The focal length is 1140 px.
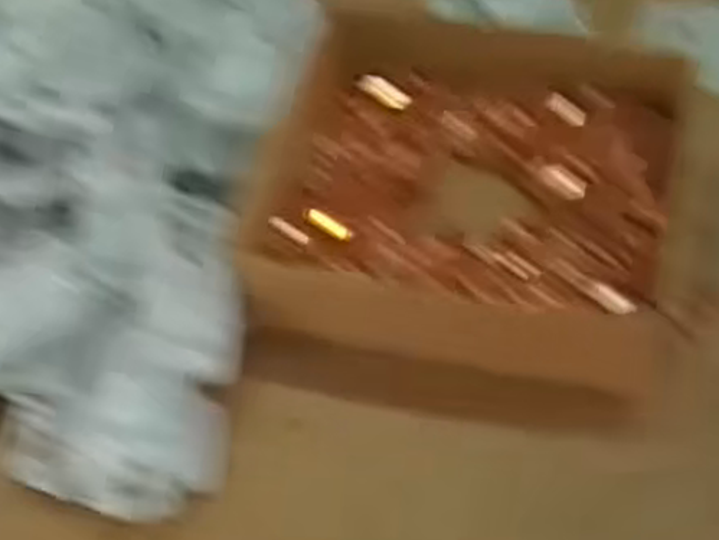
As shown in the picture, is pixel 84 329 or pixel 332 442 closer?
pixel 84 329

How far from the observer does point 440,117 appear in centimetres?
63.3

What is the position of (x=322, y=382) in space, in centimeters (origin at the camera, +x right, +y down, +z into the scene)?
(-2.0, 6.0, 60.9)

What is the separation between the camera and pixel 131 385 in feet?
1.80

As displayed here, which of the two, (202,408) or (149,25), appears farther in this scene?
(149,25)

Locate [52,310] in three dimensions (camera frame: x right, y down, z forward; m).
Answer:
(-0.146, 0.019, 0.548)

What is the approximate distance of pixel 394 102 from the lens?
2.092ft

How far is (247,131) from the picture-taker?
56.2 cm

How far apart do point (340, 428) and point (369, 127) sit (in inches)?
6.52

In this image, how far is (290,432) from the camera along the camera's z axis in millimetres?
618

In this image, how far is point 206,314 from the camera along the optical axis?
0.54m

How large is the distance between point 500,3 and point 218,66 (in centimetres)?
17.3

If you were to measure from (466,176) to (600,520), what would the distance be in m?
0.20

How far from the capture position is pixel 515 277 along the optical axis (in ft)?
1.86

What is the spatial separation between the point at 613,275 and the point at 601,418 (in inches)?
2.71

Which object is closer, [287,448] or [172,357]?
[172,357]

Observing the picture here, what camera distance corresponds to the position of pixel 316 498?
2.022ft

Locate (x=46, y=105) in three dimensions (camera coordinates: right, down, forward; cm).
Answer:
(-15.2, -8.0, 56.3)

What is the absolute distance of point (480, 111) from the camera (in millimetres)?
628

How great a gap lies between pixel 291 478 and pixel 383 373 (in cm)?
8.2

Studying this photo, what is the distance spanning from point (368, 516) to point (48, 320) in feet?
0.65
